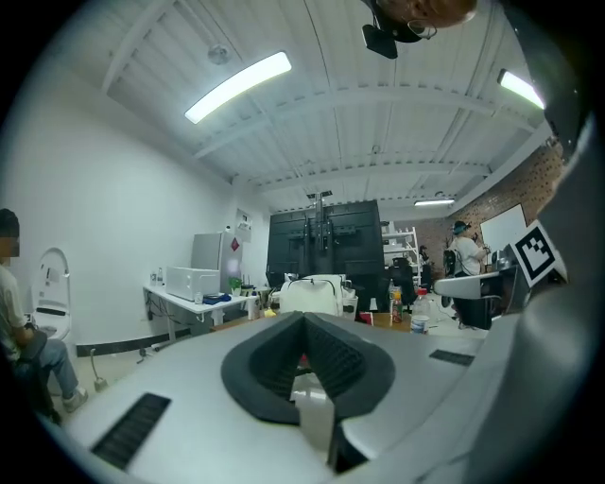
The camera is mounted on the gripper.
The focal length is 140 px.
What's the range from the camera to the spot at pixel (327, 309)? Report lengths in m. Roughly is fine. about 0.60 m
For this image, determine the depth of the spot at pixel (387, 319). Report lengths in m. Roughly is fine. about 0.72 m
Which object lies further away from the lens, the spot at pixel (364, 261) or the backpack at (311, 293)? the spot at pixel (364, 261)
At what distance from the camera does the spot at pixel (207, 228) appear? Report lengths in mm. about 2106 mm
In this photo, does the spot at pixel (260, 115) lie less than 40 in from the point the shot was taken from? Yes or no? no
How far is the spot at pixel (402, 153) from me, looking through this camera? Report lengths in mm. about 2110 mm
